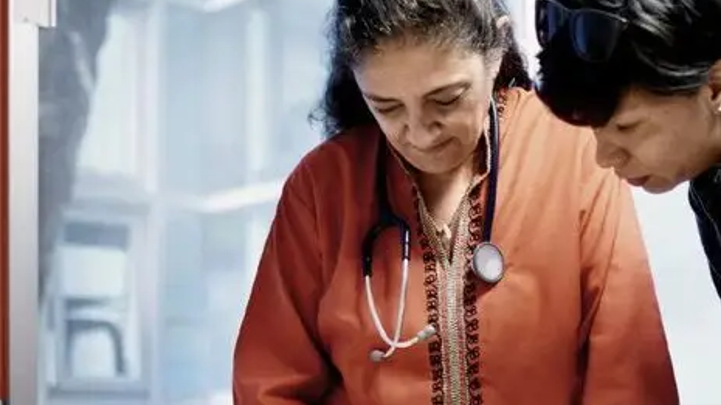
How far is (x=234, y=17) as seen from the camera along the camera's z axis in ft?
10.8

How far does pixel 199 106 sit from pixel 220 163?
0.39 ft

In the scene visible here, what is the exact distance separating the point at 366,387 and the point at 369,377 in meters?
0.01

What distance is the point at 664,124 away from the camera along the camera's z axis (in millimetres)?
1818

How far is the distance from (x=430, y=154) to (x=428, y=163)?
0.02 m

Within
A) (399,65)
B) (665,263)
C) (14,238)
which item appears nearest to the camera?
(399,65)

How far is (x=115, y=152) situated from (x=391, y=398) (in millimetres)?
1142

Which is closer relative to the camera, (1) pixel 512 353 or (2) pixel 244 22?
(1) pixel 512 353

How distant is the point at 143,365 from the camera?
3.17 m

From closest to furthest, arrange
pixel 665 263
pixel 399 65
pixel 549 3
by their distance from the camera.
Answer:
pixel 549 3 < pixel 399 65 < pixel 665 263

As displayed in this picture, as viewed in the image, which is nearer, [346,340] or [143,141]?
[346,340]

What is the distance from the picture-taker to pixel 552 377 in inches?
86.1

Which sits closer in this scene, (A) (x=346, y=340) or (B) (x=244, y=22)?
(A) (x=346, y=340)

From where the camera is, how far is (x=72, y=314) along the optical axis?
3.08 metres

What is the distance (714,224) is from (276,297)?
0.66 m

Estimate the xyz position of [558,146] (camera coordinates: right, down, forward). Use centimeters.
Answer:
(27, -8, 229)

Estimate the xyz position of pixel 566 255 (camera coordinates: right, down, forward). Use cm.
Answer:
(28, 7, 221)

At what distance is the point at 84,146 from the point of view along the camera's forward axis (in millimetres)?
3111

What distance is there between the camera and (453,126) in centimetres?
219

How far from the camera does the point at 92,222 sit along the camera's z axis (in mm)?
3114

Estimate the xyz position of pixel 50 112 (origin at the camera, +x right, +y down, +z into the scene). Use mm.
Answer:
(-570, -165, 3063)

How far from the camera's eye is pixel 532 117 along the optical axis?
91.4 inches

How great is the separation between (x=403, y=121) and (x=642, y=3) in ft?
1.66
